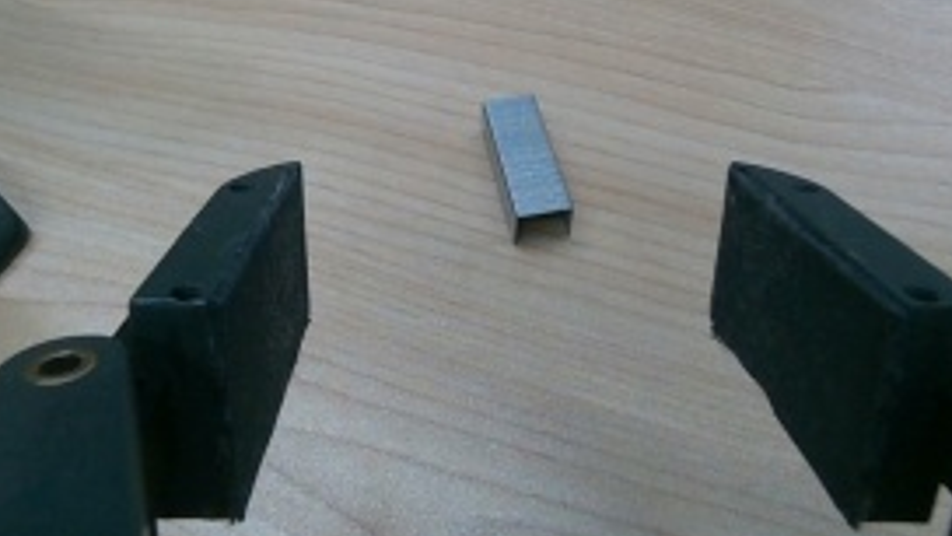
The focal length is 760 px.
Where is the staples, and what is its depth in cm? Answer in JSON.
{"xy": [523, 166], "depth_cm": 16.6}
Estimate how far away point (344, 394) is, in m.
0.14
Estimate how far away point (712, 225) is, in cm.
16.5
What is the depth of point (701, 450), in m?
0.13
